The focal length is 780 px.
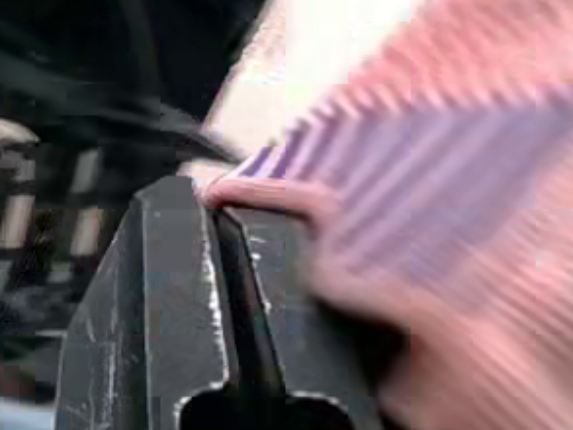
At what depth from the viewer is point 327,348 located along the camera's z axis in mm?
66

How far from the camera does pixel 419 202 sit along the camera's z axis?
0.081m

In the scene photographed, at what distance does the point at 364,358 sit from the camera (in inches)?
2.66

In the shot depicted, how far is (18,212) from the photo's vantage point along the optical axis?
247mm

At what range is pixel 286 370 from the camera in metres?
0.063

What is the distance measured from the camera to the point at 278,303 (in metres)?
0.068

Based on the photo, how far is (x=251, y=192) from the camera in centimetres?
8.3

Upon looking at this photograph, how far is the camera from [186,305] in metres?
0.066

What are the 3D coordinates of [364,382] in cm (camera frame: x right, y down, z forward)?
(0.6, 1.4, 6.5)

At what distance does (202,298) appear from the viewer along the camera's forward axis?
0.221 ft
